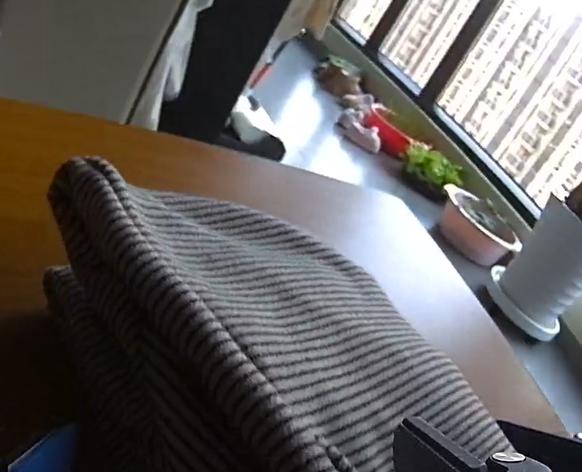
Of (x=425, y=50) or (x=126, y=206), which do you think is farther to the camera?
(x=425, y=50)

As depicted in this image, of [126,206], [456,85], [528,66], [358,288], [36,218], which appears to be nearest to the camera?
[126,206]

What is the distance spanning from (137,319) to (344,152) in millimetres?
2323

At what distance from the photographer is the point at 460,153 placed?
2.726 meters

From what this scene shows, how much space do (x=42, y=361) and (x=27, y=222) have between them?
0.293 ft

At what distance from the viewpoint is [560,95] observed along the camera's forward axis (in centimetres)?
245.5

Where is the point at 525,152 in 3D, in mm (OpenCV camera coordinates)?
(1083, -396, 2597)

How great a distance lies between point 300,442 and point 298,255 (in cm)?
10.2

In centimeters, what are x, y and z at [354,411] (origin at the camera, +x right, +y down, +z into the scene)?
(1.9, 5.1, 17.0)

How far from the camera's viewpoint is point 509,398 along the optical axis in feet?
1.256

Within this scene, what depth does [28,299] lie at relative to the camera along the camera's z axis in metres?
0.237

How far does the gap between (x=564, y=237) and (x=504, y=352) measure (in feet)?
4.846

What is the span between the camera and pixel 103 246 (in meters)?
0.167

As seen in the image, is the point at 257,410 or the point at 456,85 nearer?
the point at 257,410

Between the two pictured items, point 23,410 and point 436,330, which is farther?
point 436,330

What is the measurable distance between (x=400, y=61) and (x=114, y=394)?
347.9cm

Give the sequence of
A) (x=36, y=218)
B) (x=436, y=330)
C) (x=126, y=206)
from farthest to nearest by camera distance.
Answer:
(x=436, y=330), (x=36, y=218), (x=126, y=206)

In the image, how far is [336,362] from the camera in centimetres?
18.2

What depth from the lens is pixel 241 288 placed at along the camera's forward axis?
0.184 m

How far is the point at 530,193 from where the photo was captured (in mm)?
2544

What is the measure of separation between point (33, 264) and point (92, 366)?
0.090 meters

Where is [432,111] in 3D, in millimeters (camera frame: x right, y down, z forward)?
(733, -648, 2998)

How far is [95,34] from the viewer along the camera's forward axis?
2.333 feet
